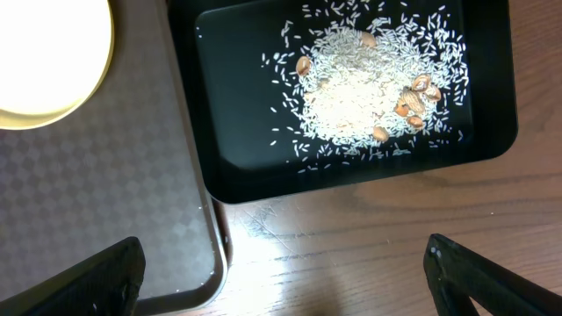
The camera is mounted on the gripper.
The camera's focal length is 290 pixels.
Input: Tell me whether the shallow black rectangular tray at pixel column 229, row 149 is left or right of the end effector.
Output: left
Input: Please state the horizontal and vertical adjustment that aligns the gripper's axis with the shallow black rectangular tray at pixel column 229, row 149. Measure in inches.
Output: left by 1.9 and down by 1.5
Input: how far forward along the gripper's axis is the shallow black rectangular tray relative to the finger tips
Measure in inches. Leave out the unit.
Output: 7.3
